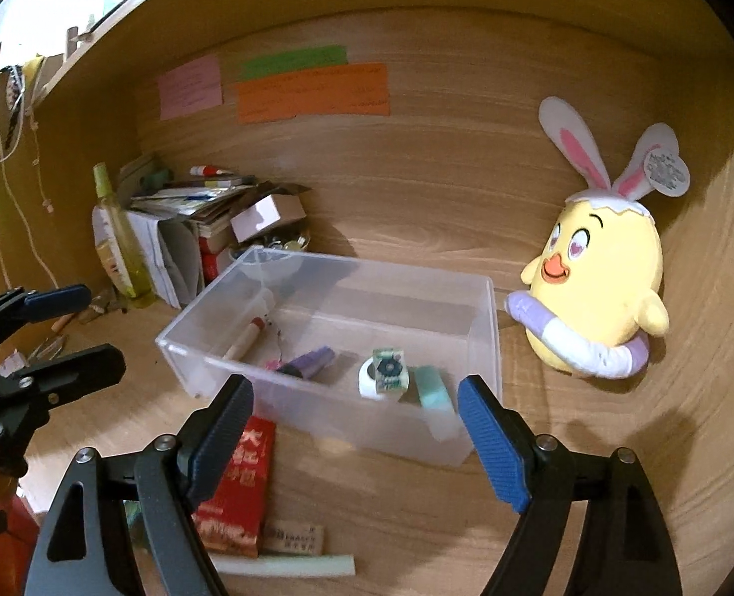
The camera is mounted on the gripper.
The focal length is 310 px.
In this image, the depth of the red-capped tube at 247,341 is roughly 29.9cm.
Between the point at 337,515 and the yellow plush chick at 599,289, the distance is 26.1cm.
Between the yellow plush chick at 599,289 and the purple-black tube at 309,361, the one that lies farther from the camera is the purple-black tube.
Seen from the camera, the red packet at 240,478 lies at a depth of 17.8cm.
The distance from the camera to the green label at 384,373 is 23.1cm.
